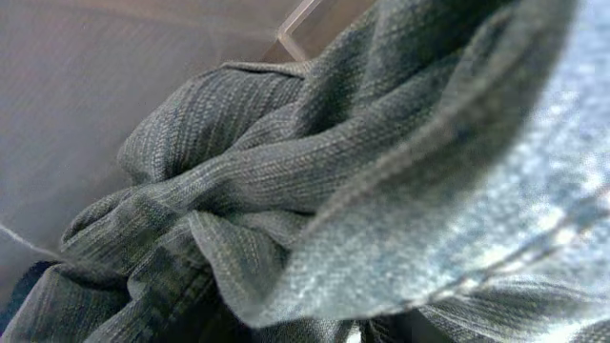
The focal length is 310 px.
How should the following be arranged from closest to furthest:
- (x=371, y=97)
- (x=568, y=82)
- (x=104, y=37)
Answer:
(x=568, y=82), (x=371, y=97), (x=104, y=37)

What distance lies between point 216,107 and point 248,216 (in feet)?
0.124

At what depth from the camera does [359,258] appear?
0.221 ft

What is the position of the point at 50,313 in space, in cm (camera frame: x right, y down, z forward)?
(-8.6, 4.7, 10.2)

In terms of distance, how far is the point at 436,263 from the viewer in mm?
65

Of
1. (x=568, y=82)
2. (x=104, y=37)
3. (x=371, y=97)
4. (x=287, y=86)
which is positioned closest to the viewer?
(x=568, y=82)

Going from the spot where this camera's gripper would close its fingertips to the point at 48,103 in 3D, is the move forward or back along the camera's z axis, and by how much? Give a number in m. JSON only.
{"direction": "forward", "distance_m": 0.047}

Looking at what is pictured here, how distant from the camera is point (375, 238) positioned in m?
0.066

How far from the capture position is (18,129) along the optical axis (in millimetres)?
149

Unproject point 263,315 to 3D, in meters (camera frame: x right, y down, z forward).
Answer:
(-0.009, 0.031, 0.066)

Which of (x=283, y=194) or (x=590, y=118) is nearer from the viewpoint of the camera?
(x=590, y=118)

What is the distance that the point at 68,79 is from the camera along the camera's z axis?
13.6 centimetres

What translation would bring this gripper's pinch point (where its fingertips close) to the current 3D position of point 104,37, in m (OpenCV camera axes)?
(-0.082, -0.089, 0.030)

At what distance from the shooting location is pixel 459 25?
6.4 centimetres

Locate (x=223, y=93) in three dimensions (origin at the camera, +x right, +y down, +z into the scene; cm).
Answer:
(-2.7, -2.5, 10.0)

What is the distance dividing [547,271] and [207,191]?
86mm

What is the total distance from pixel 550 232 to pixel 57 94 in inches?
7.34

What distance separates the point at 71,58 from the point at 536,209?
173mm

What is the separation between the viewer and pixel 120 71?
129mm

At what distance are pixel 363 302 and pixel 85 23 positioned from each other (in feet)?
0.486

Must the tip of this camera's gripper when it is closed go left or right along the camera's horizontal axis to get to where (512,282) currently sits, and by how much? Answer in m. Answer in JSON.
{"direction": "right", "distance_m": 0.051}

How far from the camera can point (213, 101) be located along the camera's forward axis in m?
0.099

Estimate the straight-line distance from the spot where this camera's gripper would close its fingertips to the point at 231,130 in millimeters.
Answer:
53

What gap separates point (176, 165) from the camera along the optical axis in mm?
101

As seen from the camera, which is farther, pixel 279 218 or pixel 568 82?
pixel 279 218

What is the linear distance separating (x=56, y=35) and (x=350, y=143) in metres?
0.139

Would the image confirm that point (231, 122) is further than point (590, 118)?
Yes
